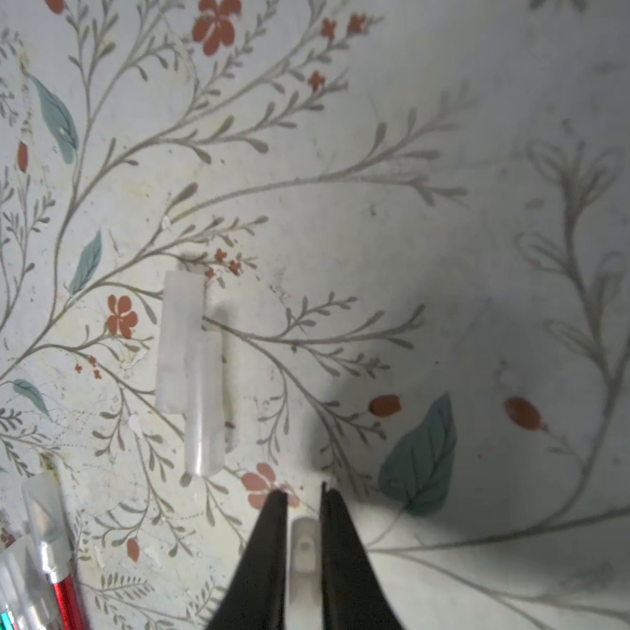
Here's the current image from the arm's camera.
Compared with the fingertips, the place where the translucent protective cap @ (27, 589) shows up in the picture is lower.
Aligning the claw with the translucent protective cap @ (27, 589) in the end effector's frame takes 14 cm to the left and 11 cm down.
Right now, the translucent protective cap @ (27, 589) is 18 cm from the gripper tips.
